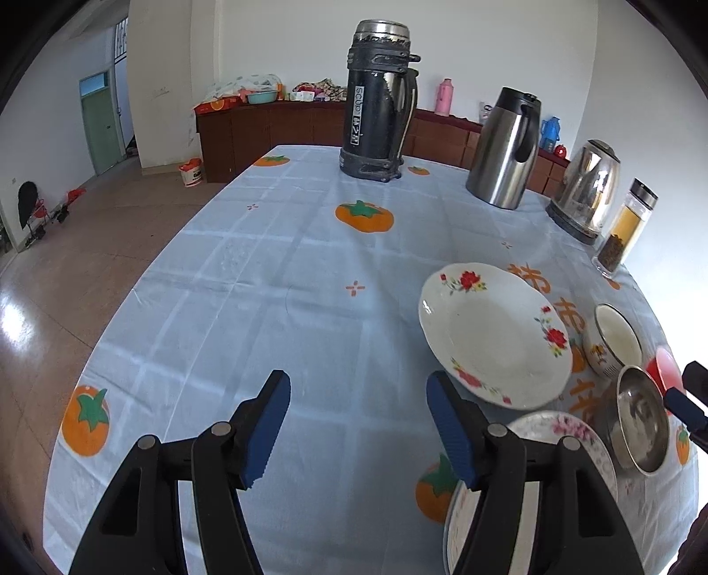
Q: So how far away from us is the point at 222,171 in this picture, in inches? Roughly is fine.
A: ~88 inches
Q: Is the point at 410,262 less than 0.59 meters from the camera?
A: Yes
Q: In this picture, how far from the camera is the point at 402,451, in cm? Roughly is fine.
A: ~18 centimeters
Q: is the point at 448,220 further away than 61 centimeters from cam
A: No
